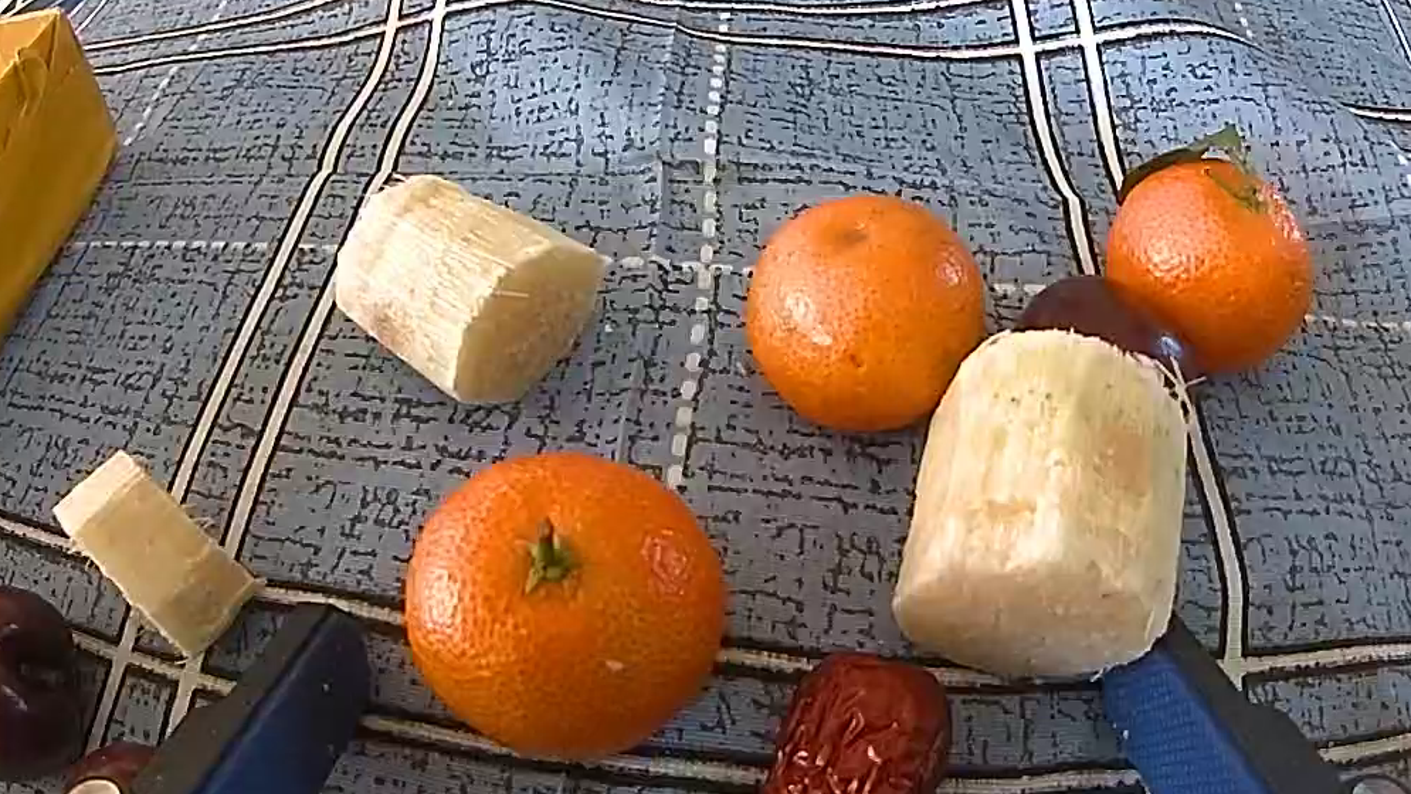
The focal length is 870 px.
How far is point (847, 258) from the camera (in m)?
0.117
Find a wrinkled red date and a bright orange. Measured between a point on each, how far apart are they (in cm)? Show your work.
Wrinkled red date: at (855, 769), depth ~ 8.7 cm
Bright orange: at (565, 590), depth ~ 8.7 cm
Offset in the image plane ~ 3.7 cm
Depth offset = 8.7 - 8.7 = 0.0 cm
Distance = sqrt(offset in the image plane**2 + depth offset**2) = sqrt(3.7**2 + 0.0**2) = 3.7 cm
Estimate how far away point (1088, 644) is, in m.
0.092
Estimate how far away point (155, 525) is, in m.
0.094
